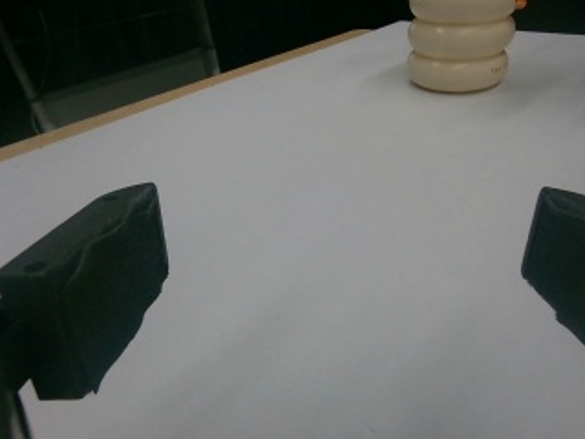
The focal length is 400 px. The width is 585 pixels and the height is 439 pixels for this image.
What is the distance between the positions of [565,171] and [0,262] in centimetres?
37.8

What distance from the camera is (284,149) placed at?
0.34 m

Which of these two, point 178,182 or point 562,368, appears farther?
point 178,182

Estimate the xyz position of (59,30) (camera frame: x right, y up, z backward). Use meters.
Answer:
(-0.885, 0.721, -1.556)

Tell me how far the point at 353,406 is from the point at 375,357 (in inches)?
0.95

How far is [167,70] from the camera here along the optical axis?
179.2 cm

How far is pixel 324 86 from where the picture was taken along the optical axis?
463 mm

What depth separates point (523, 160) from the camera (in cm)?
28.7

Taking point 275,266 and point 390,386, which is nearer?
point 390,386

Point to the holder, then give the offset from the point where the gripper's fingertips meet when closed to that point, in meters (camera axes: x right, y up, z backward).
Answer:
(461, 46), offset (0.144, 0.167, -0.256)

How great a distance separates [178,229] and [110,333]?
0.19 meters

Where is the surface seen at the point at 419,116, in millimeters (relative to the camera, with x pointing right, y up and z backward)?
(121, 98, -369)

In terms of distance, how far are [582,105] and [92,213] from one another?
1.404ft

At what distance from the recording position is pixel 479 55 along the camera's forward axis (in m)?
0.37

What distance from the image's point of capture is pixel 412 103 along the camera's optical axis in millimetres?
396

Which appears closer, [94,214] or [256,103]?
[94,214]

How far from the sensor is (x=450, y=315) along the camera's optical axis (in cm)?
18.2

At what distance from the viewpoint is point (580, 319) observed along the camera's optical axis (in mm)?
73
